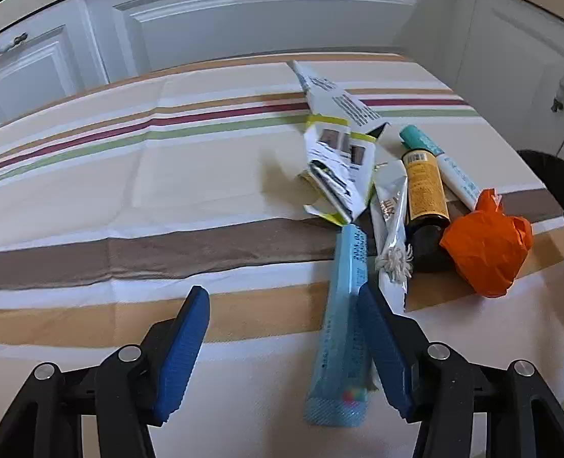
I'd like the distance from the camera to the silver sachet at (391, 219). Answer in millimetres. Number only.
143
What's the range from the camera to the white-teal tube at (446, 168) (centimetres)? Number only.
16.9
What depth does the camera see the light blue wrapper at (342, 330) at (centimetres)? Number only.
11.3
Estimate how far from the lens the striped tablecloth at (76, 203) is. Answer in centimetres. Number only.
17.3
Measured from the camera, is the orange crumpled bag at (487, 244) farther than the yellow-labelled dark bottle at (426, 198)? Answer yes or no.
No
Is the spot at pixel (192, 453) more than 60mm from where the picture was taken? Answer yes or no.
Yes
